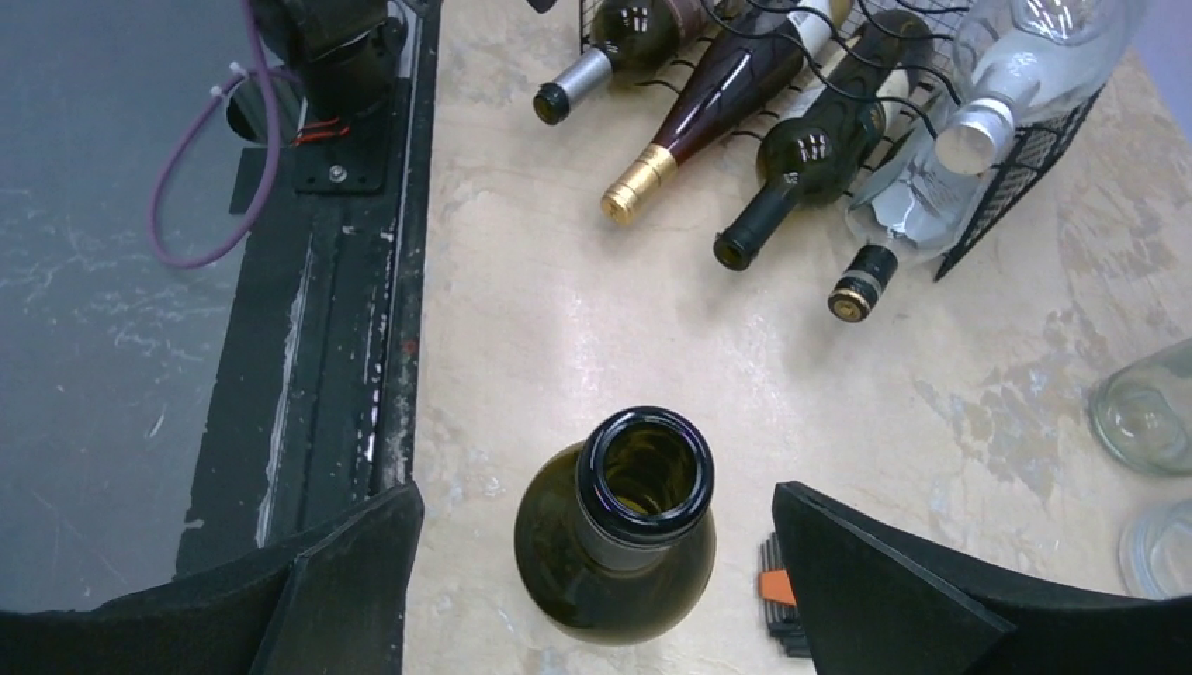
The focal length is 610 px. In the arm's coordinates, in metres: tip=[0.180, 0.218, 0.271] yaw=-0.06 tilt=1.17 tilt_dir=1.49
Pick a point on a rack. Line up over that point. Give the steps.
Rack: at (1045, 139)
Spot straight below the gripper: (597, 495)
Error right in the image ≈ 0.295 m
Error up in the image ≈ 0.252 m
Image right, in the arm's axes = (cos(yaw), sin(yaw)) = (cos(-0.06), sin(-0.06)) = (0.998, -0.060)
Image up, in the arm's axes = (-sin(yaw), cos(yaw)) = (0.060, 0.998)
Move = error right × image right + error up × image up = 0.295 × (0.998, -0.060) + 0.252 × (0.060, 0.998) = (0.310, 0.234) m
Target = tip + move = (0.180, 0.218) + (0.310, 0.234) = (0.490, 0.452) m
Length of the move = √(0.310² + 0.234²) = 0.388 m
Lined up already (within 0.02 m)? 0.388 ≥ 0.02, so no
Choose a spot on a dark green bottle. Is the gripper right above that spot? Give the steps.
Dark green bottle: at (817, 146)
Spot straight below the gripper: (597, 495)
Error right in the image ≈ 0.171 m
Error up in the image ≈ 0.289 m
Image right, in the arm's axes = (cos(yaw), sin(yaw)) = (cos(-0.06), sin(-0.06)) = (0.998, -0.060)
Image up, in the arm's axes = (-sin(yaw), cos(yaw)) = (0.060, 0.998)
Move = error right × image right + error up × image up = 0.171 × (0.998, -0.060) + 0.289 × (0.060, 0.998) = (0.188, 0.278) m
Target = tip + move = (0.180, 0.218) + (0.188, 0.278) = (0.368, 0.496) m
Length of the move = √(0.188² + 0.278²) = 0.336 m
Lined up (within 0.02 m)? 0.336 ≥ 0.02, so no
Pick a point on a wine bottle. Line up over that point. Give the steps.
Wine bottle: at (747, 69)
Spot straight below the gripper: (597, 495)
Error right in the image ≈ 0.131 m
Error up in the image ≈ 0.376 m
Image right, in the arm's axes = (cos(yaw), sin(yaw)) = (cos(-0.06), sin(-0.06)) = (0.998, -0.060)
Image up, in the arm's axes = (-sin(yaw), cos(yaw)) = (0.060, 0.998)
Move = error right × image right + error up × image up = 0.131 × (0.998, -0.060) + 0.376 × (0.060, 0.998) = (0.153, 0.367) m
Target = tip + move = (0.180, 0.218) + (0.153, 0.367) = (0.333, 0.585) m
Length of the move = √(0.153² + 0.367²) = 0.398 m
Lined up already (within 0.02 m)? 0.398 ≥ 0.02, so no
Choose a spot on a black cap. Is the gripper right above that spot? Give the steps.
Black cap: at (862, 281)
Spot straight below the gripper: (597, 495)
Error right in the image ≈ 0.188 m
Error up in the image ≈ 0.179 m
Image right, in the arm's axes = (cos(yaw), sin(yaw)) = (cos(-0.06), sin(-0.06)) = (0.998, -0.060)
Image up, in the arm's axes = (-sin(yaw), cos(yaw)) = (0.060, 0.998)
Move = error right × image right + error up × image up = 0.188 × (0.998, -0.060) + 0.179 × (0.060, 0.998) = (0.198, 0.167) m
Target = tip + move = (0.180, 0.218) + (0.198, 0.167) = (0.378, 0.385) m
Length of the move = √(0.198² + 0.167²) = 0.259 m
Lined up (within 0.02 m)? 0.259 ≥ 0.02, so no
